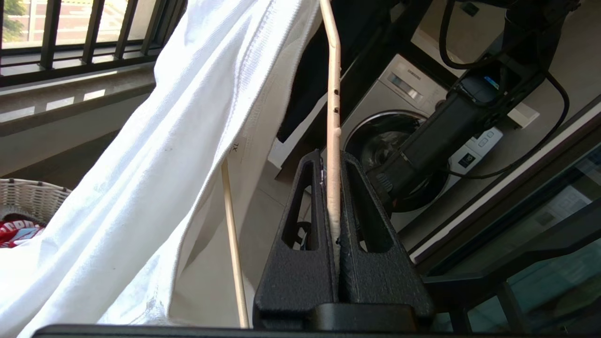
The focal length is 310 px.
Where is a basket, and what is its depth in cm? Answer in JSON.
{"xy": [38, 196], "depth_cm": 60.3}
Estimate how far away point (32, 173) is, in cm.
89.1
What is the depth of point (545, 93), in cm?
131.5
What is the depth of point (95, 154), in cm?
111.0
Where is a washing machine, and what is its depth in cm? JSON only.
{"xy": [395, 108], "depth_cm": 134.2}
